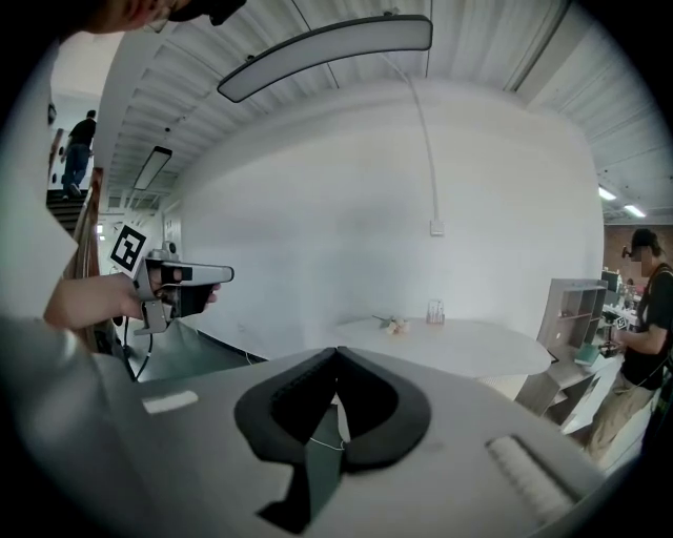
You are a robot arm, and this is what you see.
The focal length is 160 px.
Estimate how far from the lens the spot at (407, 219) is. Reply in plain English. Looks like 0.90 m.
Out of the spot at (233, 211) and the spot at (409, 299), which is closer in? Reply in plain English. The nearer one is the spot at (409, 299).
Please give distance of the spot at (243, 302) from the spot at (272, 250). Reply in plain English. 0.66 m
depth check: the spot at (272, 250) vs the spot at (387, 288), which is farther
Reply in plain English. I think the spot at (272, 250).
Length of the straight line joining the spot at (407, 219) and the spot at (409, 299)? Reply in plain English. I get 0.51 m.
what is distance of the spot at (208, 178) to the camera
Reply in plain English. It's about 1.38 m away.
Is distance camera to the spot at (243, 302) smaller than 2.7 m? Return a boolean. True
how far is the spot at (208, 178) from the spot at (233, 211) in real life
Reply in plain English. Just about 0.71 m.
